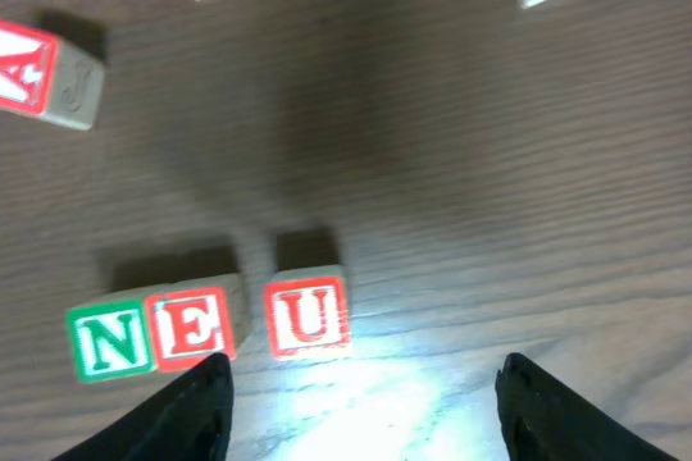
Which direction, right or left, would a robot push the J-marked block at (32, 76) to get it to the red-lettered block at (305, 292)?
Right.
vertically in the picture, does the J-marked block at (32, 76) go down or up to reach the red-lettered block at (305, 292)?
Down.
